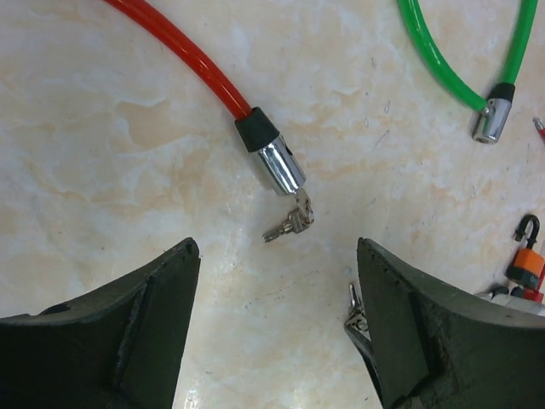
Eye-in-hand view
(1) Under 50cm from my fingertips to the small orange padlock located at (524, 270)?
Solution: yes
